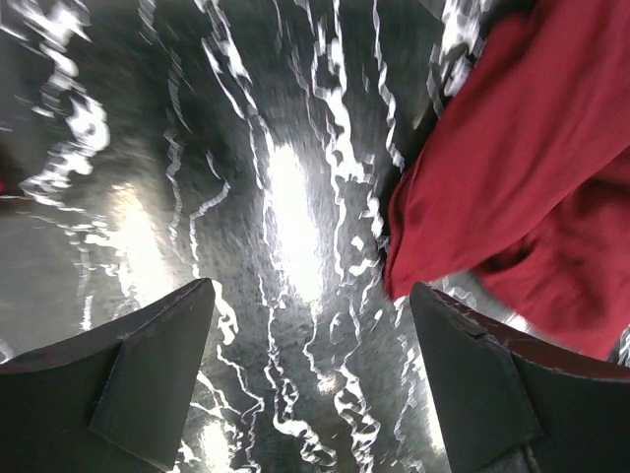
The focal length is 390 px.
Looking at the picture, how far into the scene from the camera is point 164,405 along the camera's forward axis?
4.09 inches

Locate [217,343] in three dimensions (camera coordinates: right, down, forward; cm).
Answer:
(-7.3, 7.6, 28.2)

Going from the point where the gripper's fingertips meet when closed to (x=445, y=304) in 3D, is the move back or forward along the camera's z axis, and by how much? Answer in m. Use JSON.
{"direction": "back", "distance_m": 0.035}

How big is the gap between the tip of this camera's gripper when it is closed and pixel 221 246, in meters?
0.129

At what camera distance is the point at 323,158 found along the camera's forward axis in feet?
0.868

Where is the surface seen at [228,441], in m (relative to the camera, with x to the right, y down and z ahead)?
(-0.072, 0.165, 0.312)

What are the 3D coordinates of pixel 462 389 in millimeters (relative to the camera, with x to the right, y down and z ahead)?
(38, 39, 98)

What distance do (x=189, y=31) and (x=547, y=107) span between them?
237 mm

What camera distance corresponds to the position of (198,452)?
1.004 ft

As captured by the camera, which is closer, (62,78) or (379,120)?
(62,78)

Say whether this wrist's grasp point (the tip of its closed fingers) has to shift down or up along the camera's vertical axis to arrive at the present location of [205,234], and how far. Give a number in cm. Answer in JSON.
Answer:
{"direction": "up", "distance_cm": 2.3}

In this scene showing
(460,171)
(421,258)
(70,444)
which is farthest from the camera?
(421,258)

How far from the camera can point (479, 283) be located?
13.55 inches

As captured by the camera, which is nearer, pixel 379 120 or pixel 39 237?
pixel 39 237

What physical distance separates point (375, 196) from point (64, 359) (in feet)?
0.787

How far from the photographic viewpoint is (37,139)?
0.211m

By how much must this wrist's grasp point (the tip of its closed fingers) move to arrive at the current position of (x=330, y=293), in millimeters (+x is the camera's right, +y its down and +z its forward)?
(13, 22, 150)

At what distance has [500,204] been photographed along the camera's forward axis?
0.951 feet

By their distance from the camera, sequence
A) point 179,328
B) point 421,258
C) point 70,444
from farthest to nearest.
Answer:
point 421,258 > point 179,328 > point 70,444

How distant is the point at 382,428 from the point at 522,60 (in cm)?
32.6

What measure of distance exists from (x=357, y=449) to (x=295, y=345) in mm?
140

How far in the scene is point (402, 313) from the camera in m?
0.328

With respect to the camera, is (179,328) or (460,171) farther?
(460,171)

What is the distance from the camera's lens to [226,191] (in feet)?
0.824

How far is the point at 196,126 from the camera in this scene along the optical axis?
23.4 cm

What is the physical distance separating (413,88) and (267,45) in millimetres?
106

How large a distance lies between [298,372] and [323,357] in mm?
24
